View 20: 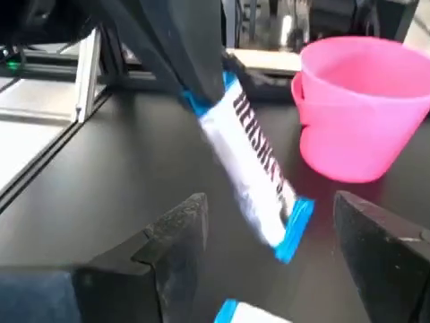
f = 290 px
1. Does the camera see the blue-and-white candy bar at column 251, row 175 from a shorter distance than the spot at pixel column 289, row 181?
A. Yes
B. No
A. Yes
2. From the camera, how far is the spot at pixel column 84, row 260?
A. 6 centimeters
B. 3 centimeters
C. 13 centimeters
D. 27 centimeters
D. 27 centimeters
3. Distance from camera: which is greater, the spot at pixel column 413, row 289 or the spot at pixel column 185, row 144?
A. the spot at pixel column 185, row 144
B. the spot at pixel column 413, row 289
A. the spot at pixel column 185, row 144
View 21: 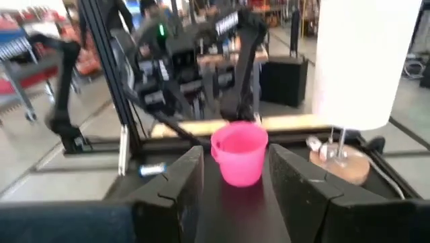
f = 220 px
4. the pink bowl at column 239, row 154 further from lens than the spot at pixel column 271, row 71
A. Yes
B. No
B. No
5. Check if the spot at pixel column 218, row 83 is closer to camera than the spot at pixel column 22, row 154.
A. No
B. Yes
B. Yes
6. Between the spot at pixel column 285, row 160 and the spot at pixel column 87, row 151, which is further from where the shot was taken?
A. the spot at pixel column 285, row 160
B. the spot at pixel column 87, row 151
B. the spot at pixel column 87, row 151
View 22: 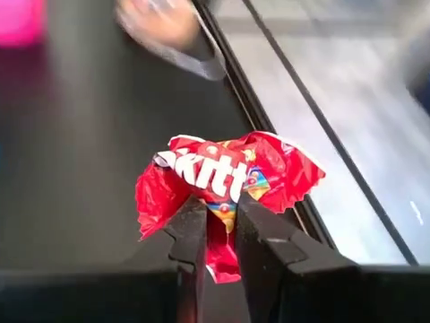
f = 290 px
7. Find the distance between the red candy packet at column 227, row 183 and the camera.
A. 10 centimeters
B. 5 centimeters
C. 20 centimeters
A. 10 centimeters
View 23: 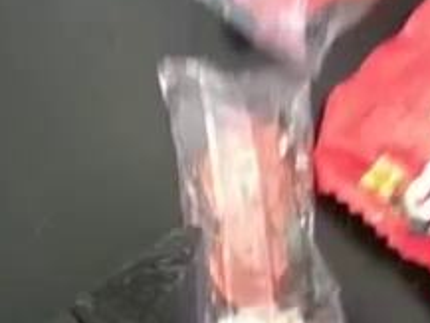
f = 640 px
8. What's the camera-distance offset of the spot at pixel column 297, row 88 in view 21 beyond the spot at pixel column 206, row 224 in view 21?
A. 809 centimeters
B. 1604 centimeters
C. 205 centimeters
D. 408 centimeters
C. 205 centimeters
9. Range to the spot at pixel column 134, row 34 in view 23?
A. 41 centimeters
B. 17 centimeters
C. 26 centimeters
B. 17 centimeters
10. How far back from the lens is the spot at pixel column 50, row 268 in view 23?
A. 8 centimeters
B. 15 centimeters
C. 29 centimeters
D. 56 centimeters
B. 15 centimeters
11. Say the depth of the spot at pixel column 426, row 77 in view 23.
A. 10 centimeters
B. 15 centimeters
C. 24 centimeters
B. 15 centimeters
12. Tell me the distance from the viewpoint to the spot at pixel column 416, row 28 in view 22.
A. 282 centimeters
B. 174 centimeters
A. 282 centimeters
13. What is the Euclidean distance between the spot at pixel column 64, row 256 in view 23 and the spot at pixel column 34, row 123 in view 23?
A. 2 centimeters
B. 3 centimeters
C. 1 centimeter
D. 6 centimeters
B. 3 centimeters
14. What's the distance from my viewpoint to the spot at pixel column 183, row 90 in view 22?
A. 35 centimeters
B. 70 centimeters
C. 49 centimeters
C. 49 centimeters
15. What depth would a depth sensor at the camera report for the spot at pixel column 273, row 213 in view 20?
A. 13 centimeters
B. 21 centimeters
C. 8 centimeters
A. 13 centimeters
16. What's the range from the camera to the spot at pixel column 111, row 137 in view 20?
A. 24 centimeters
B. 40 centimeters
B. 40 centimeters
